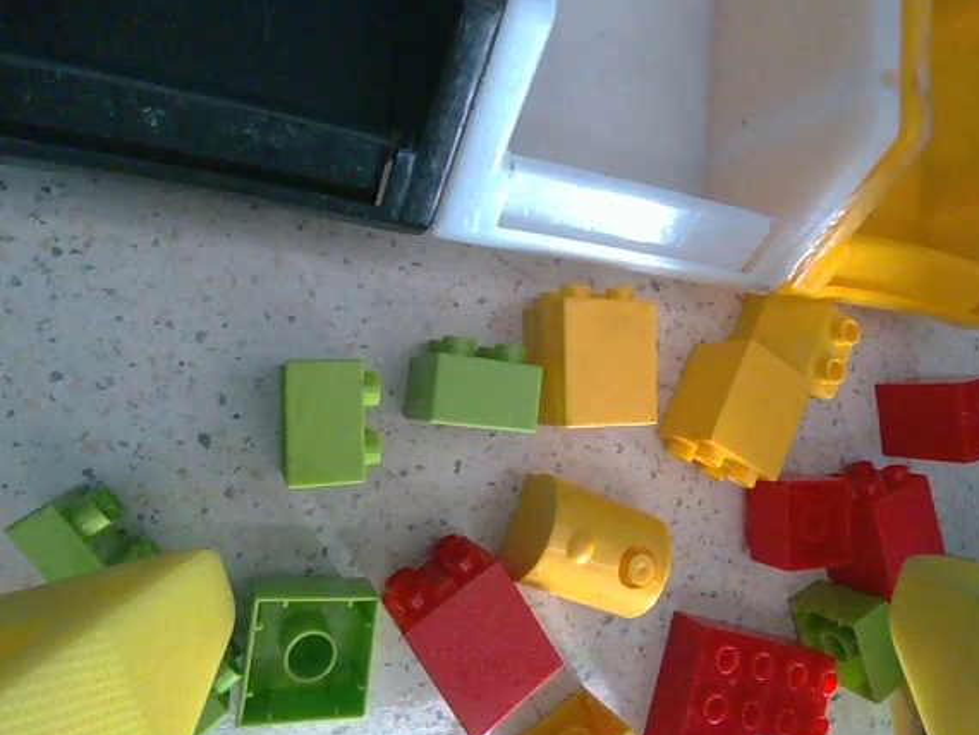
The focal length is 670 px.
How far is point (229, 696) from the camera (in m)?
0.16
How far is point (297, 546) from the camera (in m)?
0.19
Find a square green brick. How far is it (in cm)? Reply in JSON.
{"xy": [311, 634], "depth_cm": 17.3}
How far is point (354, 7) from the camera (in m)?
0.20
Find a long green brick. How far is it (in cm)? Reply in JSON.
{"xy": [464, 385], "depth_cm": 18.2}
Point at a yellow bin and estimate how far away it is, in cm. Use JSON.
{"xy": [952, 236], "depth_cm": 29.4}
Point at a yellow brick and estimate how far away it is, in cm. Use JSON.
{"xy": [577, 545], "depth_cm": 19.4}
